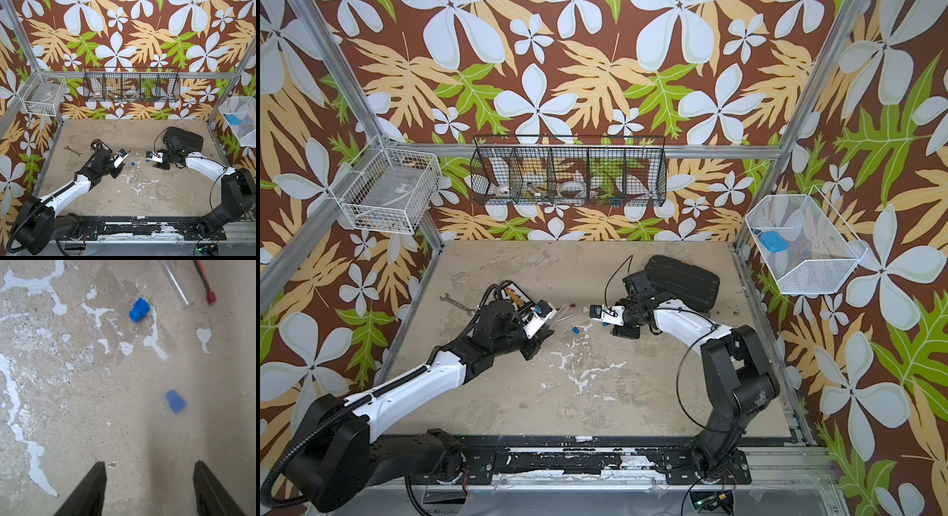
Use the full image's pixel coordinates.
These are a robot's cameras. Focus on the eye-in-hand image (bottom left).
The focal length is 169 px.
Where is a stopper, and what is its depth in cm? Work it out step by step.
Pixel: (175, 401)
Edge pixels: (168, 391), (181, 410)
Apparent size = sqrt((181 - 168)^2 + (410 - 391)^2) = 23 px
Actual size: about 2.6 cm
Distance = focal length * actual size / apparent size = 169 * 2.6 / 23 = 19.1 cm
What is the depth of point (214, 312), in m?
0.215
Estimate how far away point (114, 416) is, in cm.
17.1
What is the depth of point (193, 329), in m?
0.204
